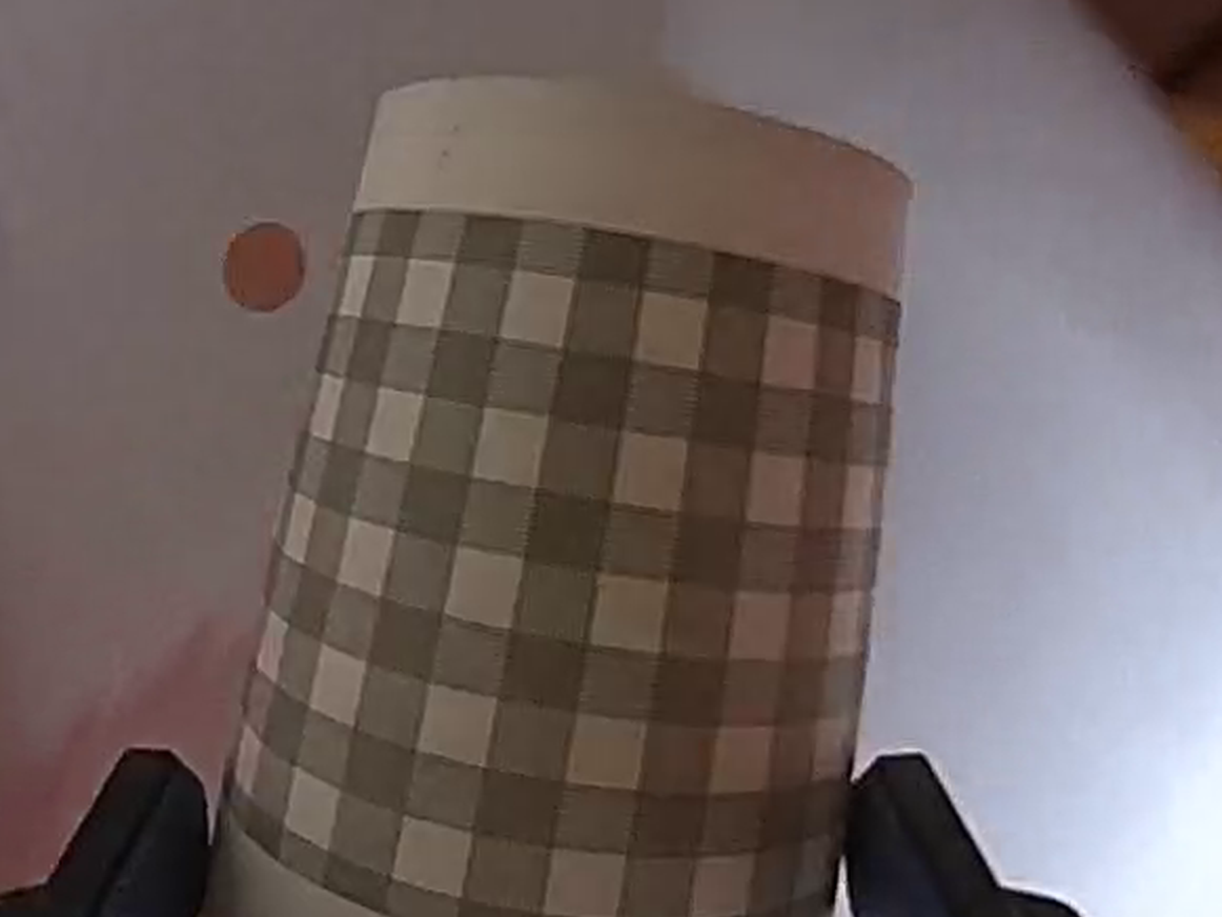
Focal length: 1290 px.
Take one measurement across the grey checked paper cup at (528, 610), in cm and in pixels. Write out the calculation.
Physical size ≈ 5.0 cm
Endpoints: (265, 583), (868, 645)
Size in pixels = √((868 − 265)² + (645 − 583)²) = 606 px
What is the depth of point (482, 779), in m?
0.09
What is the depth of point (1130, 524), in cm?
16.4
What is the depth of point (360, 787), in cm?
9.5
